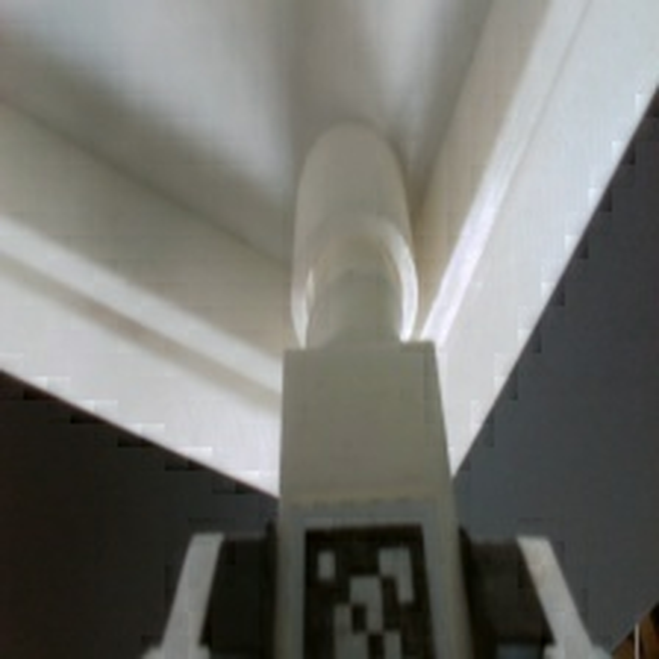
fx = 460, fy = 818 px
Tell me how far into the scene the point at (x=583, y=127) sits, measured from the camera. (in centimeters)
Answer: Close to 9.9 cm.
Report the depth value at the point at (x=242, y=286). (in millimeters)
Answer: Approximately 129 mm.
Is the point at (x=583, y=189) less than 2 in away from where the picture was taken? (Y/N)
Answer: N
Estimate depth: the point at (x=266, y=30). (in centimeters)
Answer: It's about 11.7 cm away.
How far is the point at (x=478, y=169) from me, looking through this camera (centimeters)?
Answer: Maybe 10.7 cm.
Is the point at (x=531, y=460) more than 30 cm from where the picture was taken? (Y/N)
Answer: N
